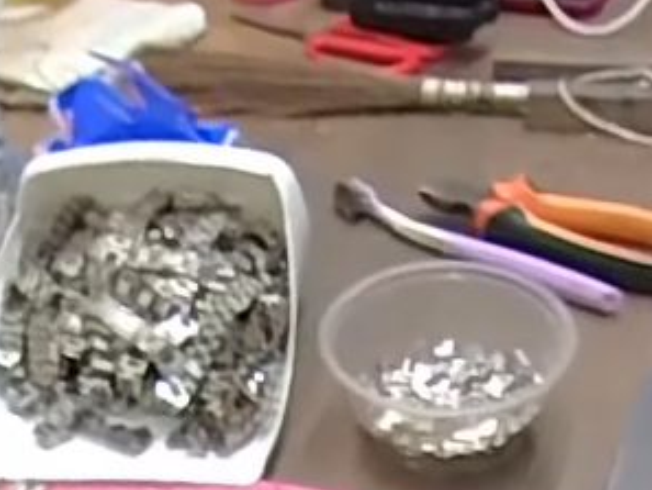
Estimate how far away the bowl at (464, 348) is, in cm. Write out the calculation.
Opposite edges: (318, 346), (577, 346)
True span ≈ 11.6 cm
Span in the image = 577 - 318 = 259 px
Focal length ≈ 1220 px
Distance = focal length · true span / span in the image = 1220 · 11.6 / 259 = 54.6 cm
